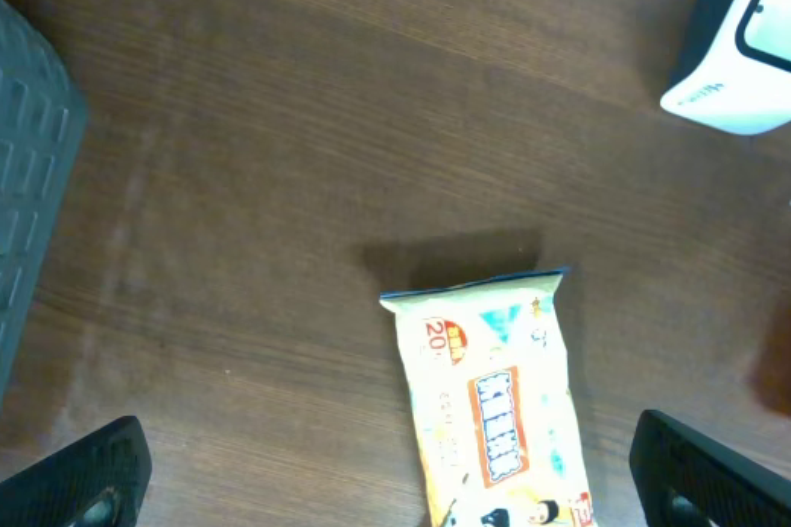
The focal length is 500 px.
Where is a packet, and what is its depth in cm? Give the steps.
Pixel: (478, 334)
Endpoints: (416, 423), (571, 401)
Apparent size = sqrt((571 - 416)^2 + (423 - 401)^2) = 157 px
Physical size: about 11.8 cm
Depth = focal length * physical size / apparent size = 500 * 11.8 / 157 = 37.6 cm
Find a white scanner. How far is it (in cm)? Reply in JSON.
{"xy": [768, 43], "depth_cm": 33.0}
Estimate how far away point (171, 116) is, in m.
0.361
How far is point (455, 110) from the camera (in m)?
0.380
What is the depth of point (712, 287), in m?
0.403
